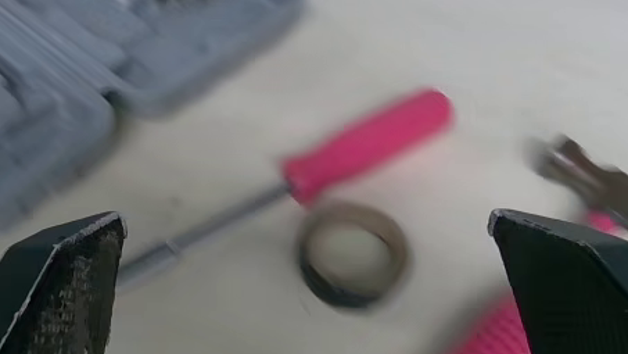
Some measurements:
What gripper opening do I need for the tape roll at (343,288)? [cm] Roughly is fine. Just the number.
4
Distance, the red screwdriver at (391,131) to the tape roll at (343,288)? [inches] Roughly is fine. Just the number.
3
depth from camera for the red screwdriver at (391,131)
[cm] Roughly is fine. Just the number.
23
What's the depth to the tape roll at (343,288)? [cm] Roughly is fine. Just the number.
20
